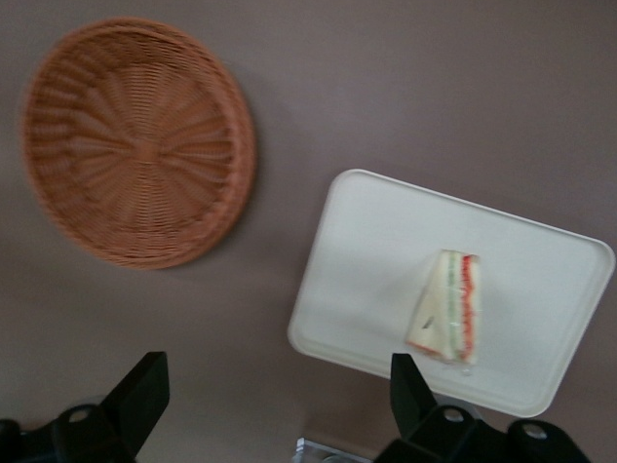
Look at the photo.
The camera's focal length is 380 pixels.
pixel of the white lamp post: no white lamp post in this image
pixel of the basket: (137, 140)
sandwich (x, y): (450, 306)
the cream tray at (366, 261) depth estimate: 51 centimeters
